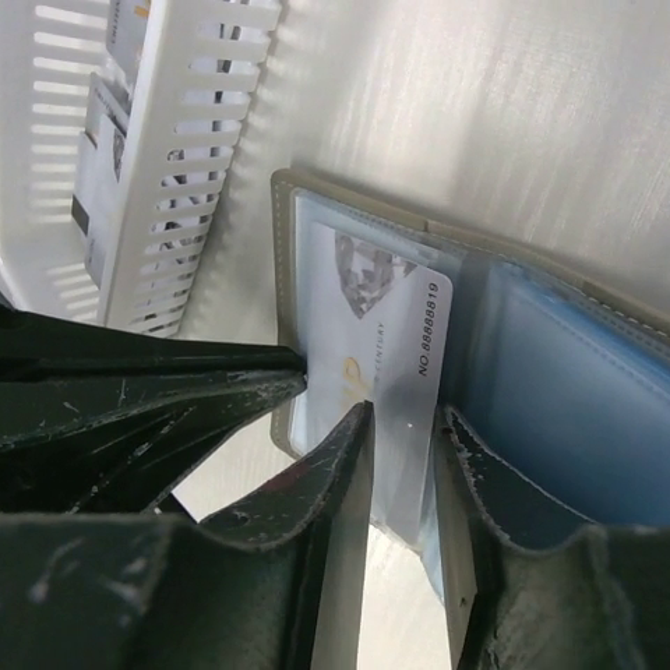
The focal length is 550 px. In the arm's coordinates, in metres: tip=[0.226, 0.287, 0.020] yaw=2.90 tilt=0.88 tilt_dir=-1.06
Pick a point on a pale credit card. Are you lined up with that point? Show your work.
Pale credit card: at (377, 306)
Where the gripper would land if lowered straight down: (405, 414)
Gap right in the image ≈ -0.007 m
Gap up in the image ≈ 0.029 m
Image right, in the arm's axes = (cos(yaw), sin(yaw)) = (cos(2.90), sin(2.90)) = (-0.971, 0.239)
Image up, in the arm's axes = (-sin(yaw), cos(yaw)) = (-0.239, -0.971)
Move = gap right × image right + gap up × image up = -0.007 × (-0.971, 0.239) + 0.029 × (-0.239, -0.971) = (0.000, -0.030) m
New position = tip + move = (0.226, 0.287) + (0.000, -0.030) = (0.226, 0.257) m
Distance to move = √(0.000² + (-0.030)²) = 0.030 m
Lined up (within 0.02 m)? 0.030 ≥ 0.02, so no
